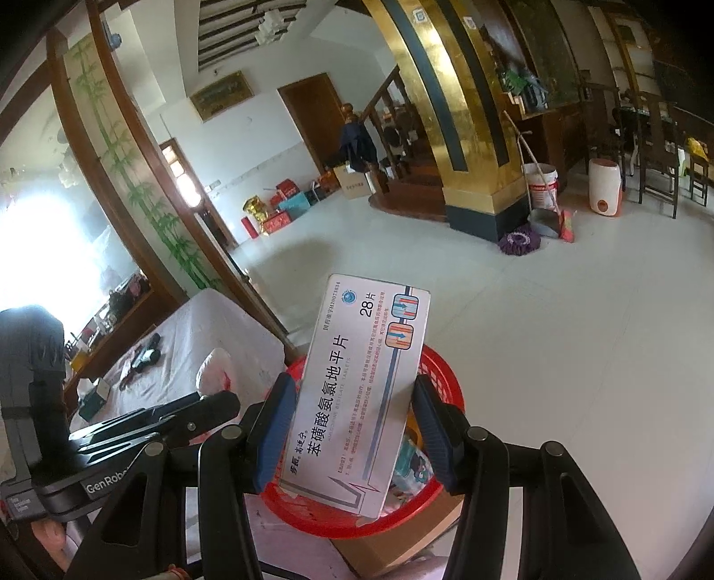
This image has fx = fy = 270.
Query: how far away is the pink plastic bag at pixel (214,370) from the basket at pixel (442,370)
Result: roughly 18.4 centimetres
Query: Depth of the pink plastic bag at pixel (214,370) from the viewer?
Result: roughly 17.6 centimetres
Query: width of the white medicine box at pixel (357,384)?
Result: roughly 4.7 centimetres
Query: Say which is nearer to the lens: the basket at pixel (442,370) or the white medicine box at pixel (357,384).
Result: the white medicine box
